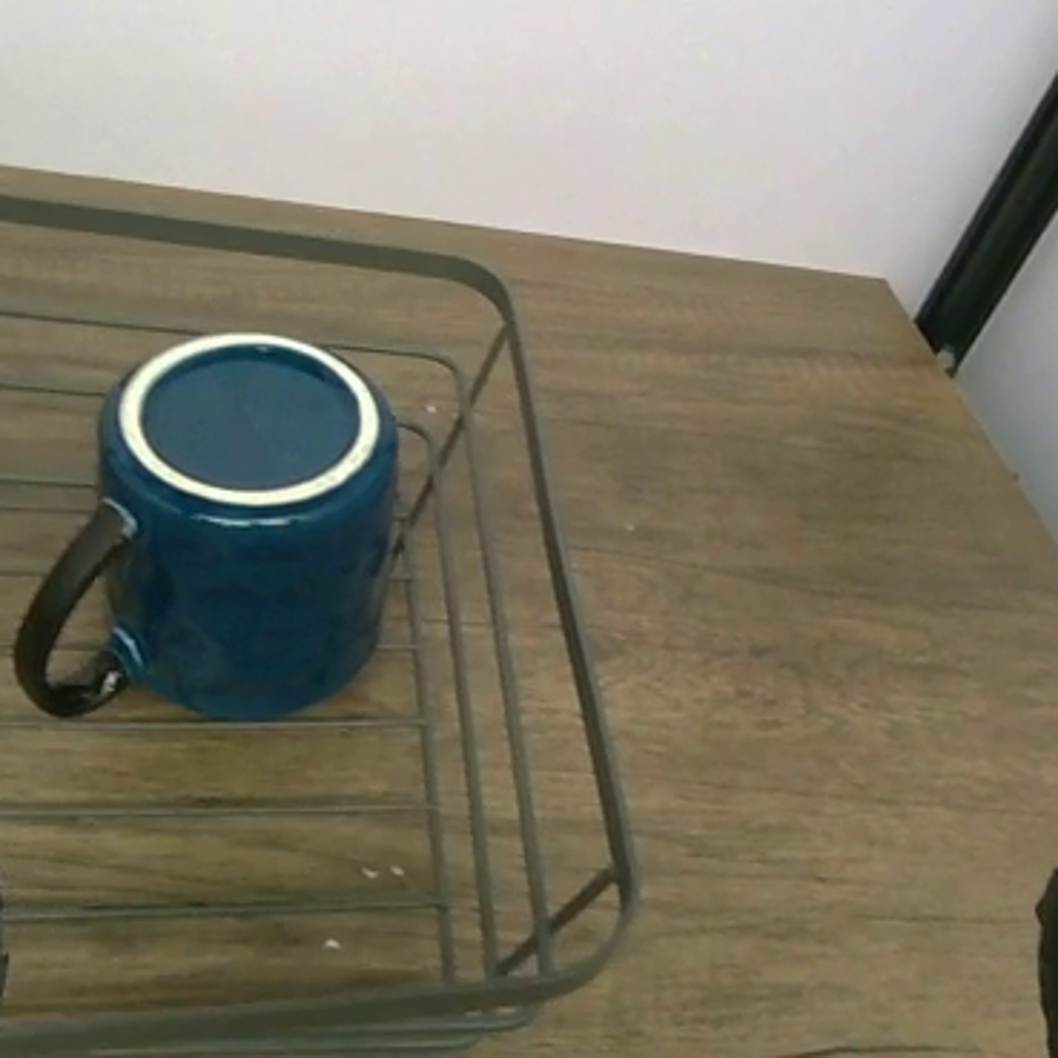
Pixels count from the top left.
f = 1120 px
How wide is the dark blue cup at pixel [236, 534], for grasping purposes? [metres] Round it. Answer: I'd put it at 0.08 metres.
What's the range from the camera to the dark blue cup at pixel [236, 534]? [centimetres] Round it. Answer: About 29 centimetres.
